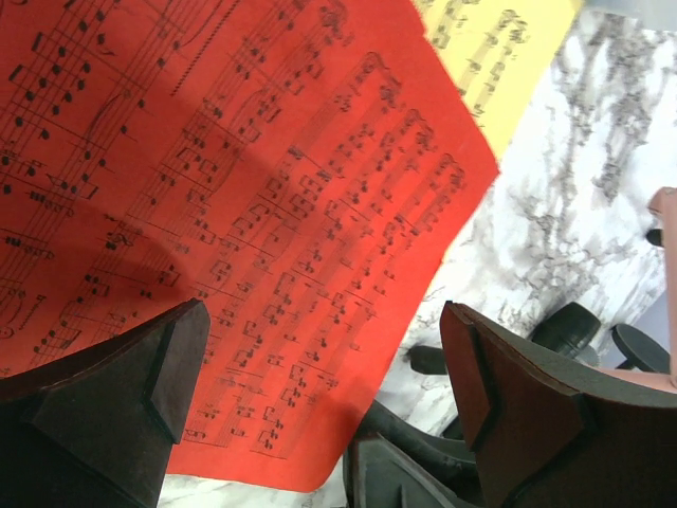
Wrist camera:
please estimate depth for the point at x=314, y=73
Tell me briefly. Answer: Depth: 13.7 cm.
Along the viewing direction, how far away is the point at x=620, y=394? Tell me briefly. Answer: Close to 6.7 cm.
Tell me the distance from the viewpoint to the point at x=266, y=62. Tell me briefly. Answer: The camera is 12.7 cm from the point at x=266, y=62.
Distance of the point at x=257, y=322 from the lens? Tell me briefly. Answer: Maybe 18.2 cm.
dist the point at x=658, y=233 to the point at x=257, y=322? Tell me briefly. Answer: 51.8 cm
How far does the point at x=314, y=73 sit from the point at x=620, y=394? Tell me briefly. Answer: About 12.2 cm, straight-line.
How distant is the point at x=266, y=62 from the point at x=657, y=31? Tell me briefly. Answer: Roughly 25.9 cm.
